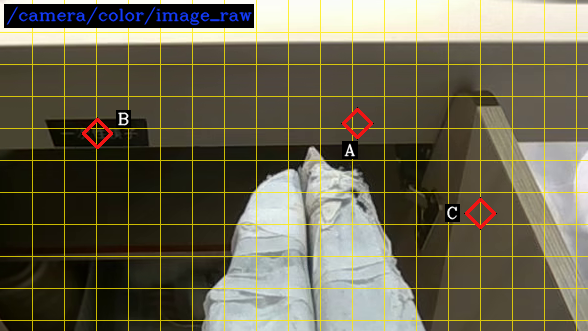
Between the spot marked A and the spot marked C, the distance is 10.2cm.
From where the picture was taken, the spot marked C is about 41.3cm away.
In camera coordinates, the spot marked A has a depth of 44.7cm.
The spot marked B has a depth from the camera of 43.3cm.
